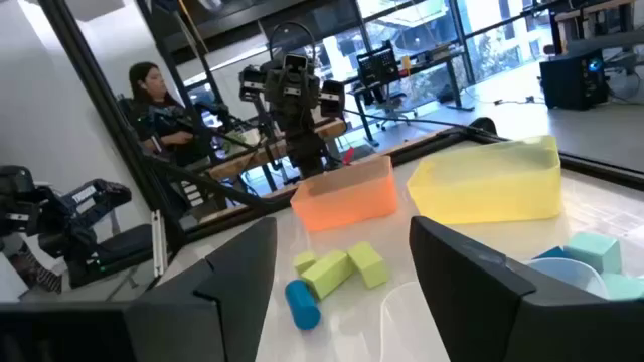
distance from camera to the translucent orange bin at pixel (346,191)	546 mm.
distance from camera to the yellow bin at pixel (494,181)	403 mm.
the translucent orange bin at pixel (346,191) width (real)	183 mm.
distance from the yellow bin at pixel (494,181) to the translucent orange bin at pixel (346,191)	224 mm.
